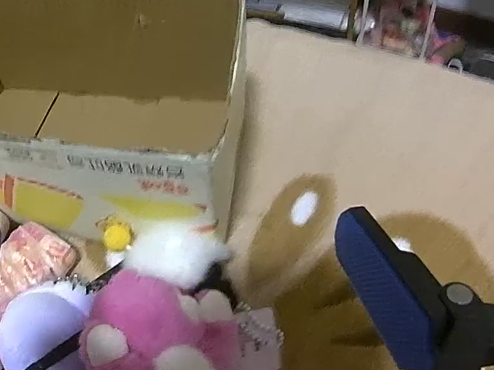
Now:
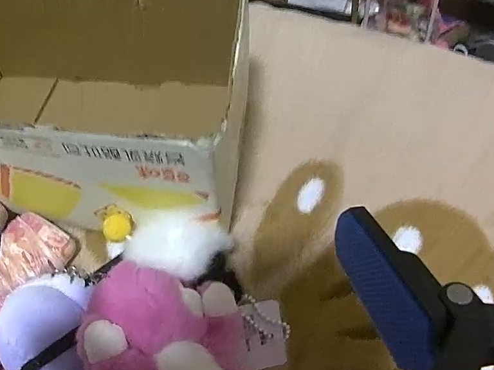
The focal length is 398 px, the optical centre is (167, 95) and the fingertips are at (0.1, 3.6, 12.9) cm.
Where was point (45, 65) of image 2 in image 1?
[46, 78]
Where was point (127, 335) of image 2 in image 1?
[128, 339]
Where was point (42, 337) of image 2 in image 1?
[44, 342]
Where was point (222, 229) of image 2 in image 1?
[219, 239]
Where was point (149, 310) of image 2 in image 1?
[149, 314]
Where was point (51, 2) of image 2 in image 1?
[54, 18]
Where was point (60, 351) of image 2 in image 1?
[62, 355]
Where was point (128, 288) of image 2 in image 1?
[129, 295]
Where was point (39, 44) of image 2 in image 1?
[41, 58]
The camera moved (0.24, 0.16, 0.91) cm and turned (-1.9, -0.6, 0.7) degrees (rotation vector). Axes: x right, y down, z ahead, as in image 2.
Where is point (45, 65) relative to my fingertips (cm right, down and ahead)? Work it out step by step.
Same point in image 1: (46, 78)
Lens distortion: small
Without the rotation = (46, 78) rotated by (1.9, 0.6, -0.7) degrees = (50, 66)
Disparity in x = 50 - 45 = 5 px, too small to triangulate
Depth by eye ≈ 34.9 cm
Right of the camera ≈ -11.1 cm
Down from the camera ≈ -2.8 cm
From the fingertips = (right, down, depth) - fingertips = (-11.1, -2.8, 34.9) - (0.1, 3.6, 12.9) = (-11.2, -6.4, 22.0) cm
If I closed now, would that point be between the fingertips? no
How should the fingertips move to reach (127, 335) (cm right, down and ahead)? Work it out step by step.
Same point in image 1: (128, 339)
Lens distortion: too large to triangulate
Depth by eye ≈ 13.9 cm
Right of the camera ≈ -1.6 cm
Down from the camera ≈ 9.7 cm
From the fingertips = (right, down, depth) - fingertips = (-1.6, 9.7, 13.9) - (0.1, 3.6, 12.9) = (-1.7, 6.1, 1.0) cm
If I closed now, would that point be between the fingertips? no
